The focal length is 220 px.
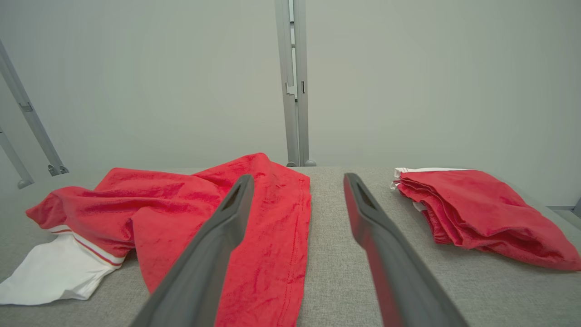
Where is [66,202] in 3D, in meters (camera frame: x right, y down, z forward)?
(-0.271, 0.049, 0.261)

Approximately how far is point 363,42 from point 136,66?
0.70 meters

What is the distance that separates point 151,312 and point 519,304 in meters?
0.30

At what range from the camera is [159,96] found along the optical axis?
73.6cm

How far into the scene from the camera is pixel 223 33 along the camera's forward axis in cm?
63.7

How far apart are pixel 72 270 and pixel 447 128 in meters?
0.89

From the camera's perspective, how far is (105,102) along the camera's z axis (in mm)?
766

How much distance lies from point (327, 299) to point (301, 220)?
3.70 inches

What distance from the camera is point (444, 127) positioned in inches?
26.90

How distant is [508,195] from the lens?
0.30 m

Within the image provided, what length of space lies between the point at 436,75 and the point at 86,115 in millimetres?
1178

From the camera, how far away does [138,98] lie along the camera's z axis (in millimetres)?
749

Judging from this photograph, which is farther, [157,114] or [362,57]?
[157,114]

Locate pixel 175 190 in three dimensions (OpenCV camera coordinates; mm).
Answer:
(-161, 41, 316)

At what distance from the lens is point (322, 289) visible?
0.22m

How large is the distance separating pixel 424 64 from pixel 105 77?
1001 millimetres

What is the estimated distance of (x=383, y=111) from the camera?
2.256ft

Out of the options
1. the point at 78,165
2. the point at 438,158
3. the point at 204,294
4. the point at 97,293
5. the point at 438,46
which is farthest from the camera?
the point at 78,165

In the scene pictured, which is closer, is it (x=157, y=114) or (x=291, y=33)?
(x=291, y=33)

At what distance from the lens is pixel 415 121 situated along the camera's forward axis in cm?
68.8

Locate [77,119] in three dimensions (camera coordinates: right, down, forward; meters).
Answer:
(-0.793, -0.161, 0.808)

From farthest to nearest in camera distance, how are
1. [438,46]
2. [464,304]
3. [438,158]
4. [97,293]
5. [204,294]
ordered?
[438,158]
[438,46]
[97,293]
[464,304]
[204,294]
